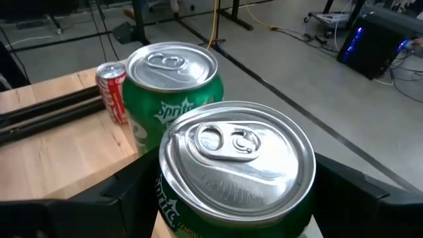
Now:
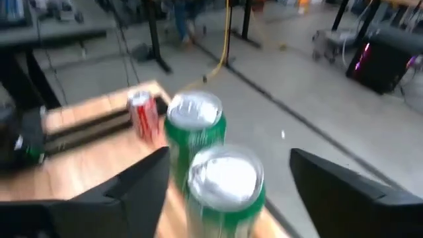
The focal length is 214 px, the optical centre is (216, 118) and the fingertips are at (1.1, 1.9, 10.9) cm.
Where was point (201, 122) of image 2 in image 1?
[183, 80]
